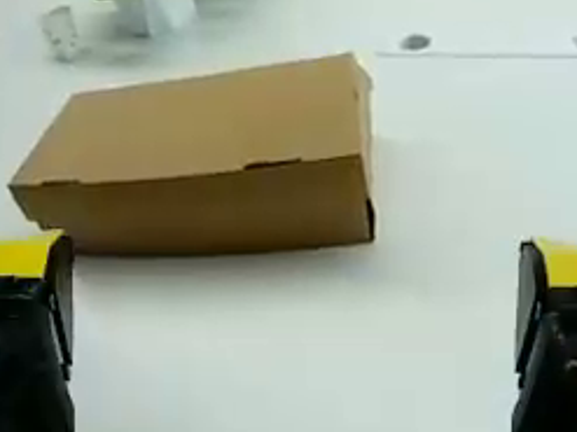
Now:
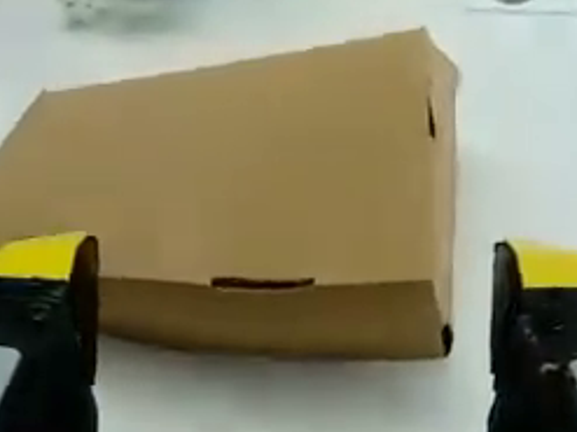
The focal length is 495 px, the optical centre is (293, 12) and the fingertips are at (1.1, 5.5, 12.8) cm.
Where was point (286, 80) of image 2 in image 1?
[251, 83]
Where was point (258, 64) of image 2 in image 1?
[230, 74]
